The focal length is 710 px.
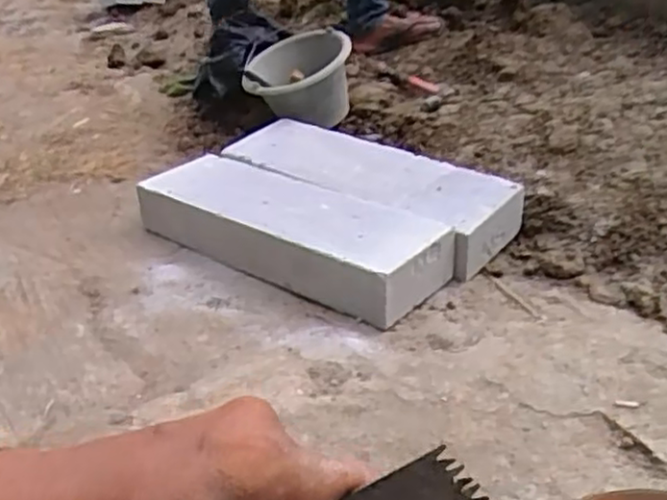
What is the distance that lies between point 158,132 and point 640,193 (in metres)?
1.111

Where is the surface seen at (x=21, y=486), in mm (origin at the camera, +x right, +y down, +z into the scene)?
(-105, 80, 239)

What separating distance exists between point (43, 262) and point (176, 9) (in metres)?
1.509

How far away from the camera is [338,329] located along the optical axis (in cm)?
106.1

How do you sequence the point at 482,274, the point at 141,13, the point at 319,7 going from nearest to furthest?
the point at 482,274
the point at 319,7
the point at 141,13

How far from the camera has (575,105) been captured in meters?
1.454

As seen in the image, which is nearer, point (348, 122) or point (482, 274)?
point (482, 274)

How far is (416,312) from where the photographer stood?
1.098m

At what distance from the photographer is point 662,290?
1.117 m

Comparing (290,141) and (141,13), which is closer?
(290,141)

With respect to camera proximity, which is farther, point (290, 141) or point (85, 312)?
point (290, 141)

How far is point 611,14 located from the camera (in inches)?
68.68

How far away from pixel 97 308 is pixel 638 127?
3.381ft

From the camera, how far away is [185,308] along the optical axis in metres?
1.143

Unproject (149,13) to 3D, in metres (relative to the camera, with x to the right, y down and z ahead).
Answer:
(-0.647, -0.830, 2.492)

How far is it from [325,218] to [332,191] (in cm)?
11.1

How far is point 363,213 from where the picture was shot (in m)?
1.200

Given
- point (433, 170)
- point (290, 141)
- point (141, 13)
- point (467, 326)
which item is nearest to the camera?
point (467, 326)

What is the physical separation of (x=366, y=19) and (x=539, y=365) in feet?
3.923

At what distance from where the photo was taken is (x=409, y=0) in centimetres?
199.2

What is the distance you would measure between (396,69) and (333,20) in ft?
0.978

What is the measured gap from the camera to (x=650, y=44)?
5.313 ft

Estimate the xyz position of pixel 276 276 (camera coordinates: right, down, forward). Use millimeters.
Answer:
(-95, 44, 1180)
